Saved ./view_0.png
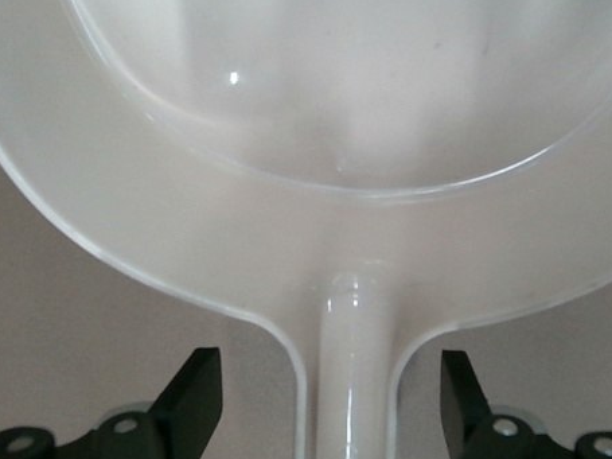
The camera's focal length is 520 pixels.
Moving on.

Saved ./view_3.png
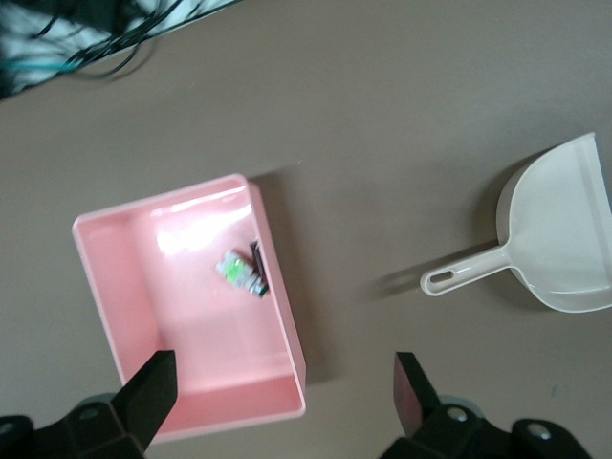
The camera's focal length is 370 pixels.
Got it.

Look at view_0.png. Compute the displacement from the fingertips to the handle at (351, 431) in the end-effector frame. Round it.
1 cm right, 0 cm down and 2 cm back to get there.
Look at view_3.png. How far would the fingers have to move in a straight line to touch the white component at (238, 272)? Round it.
I'd put it at 41 cm.
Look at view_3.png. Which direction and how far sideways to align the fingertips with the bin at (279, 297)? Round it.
Just about 3 cm left.
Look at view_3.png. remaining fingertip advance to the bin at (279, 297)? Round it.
34 cm forward.
